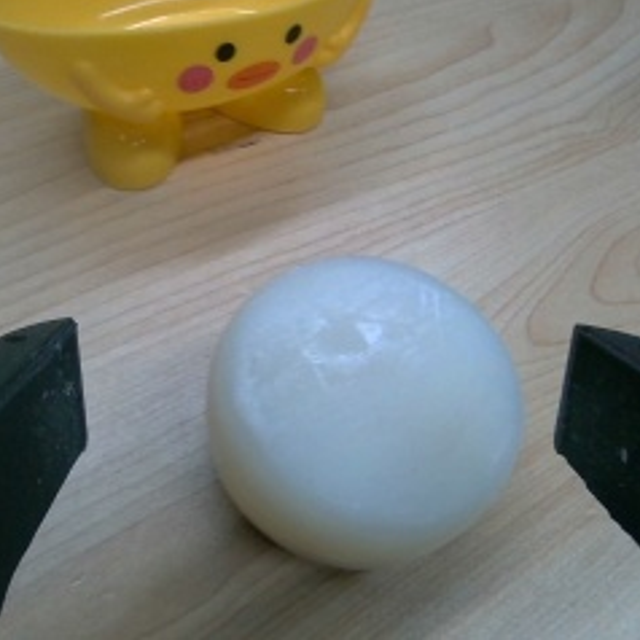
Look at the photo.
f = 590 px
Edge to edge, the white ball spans 0.062 m.
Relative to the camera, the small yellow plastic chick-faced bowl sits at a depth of 0.146 m.
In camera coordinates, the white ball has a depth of 0.109 m.
